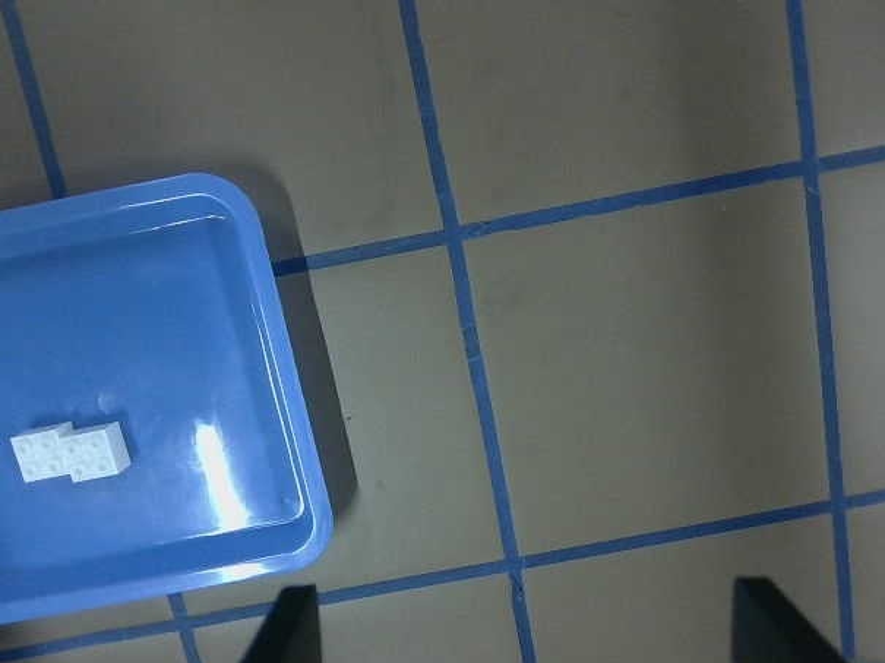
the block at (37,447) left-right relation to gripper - Left
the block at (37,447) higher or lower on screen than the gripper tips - Higher
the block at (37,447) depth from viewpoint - 45.1 centimeters
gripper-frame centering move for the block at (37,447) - Left by 30.2 centimeters, then down by 3.8 centimeters
